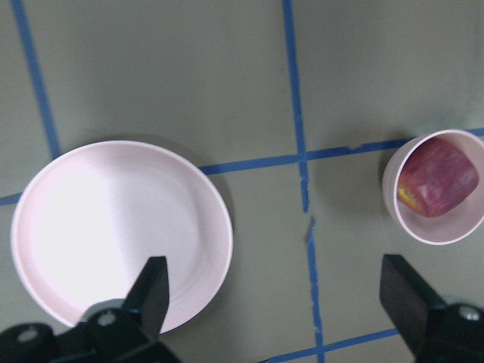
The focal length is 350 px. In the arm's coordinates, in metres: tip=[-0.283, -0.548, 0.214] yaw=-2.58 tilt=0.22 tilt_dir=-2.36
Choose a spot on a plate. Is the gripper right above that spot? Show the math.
Plate: at (113, 204)
Going straight down, the gripper lands at: (220, 186)
Offset right in the image ≈ -0.104 m
Offset up in the image ≈ -0.010 m
Image right, in the arm's axes = (cos(yaw), sin(yaw)) = (cos(-2.58), sin(-2.58)) = (-0.846, -0.533)
Image up, in the arm's axes = (-sin(yaw), cos(yaw)) = (0.533, -0.846)
Move = offset right * image right + offset up * image up = -0.104 * (-0.846, -0.533) + (-0.010) * (0.533, -0.846) = (0.083, 0.064) m
Goal = tip + move = (-0.283, -0.548) + (0.083, 0.064) = (-0.200, -0.484) m
Length of the move = sqrt(0.083^2 + 0.064^2) = 0.105 m
Lined up (within 0.02 m)? 0.105 >= 0.02, so no
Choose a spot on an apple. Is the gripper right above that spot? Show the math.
Apple: at (439, 177)
Going straight down, the gripper lands at: (220, 186)
Offset right in the image ≈ 0.209 m
Offset up in the image ≈ 0.008 m
Image right, in the arm's axes = (cos(yaw), sin(yaw)) = (cos(-2.58), sin(-2.58)) = (-0.846, -0.533)
Image up, in the arm's axes = (-sin(yaw), cos(yaw)) = (0.533, -0.846)
Move = offset right * image right + offset up * image up = 0.209 * (-0.846, -0.533) + 0.008 * (0.533, -0.846) = (-0.173, -0.118) m
Goal = tip + move = (-0.283, -0.548) + (-0.173, -0.118) = (-0.456, -0.666) m
Length of the move = sqrt((-0.173)^2 + (-0.118)^2) = 0.209 m
Lined up (within 0.02 m)? 0.209 >= 0.02, so no
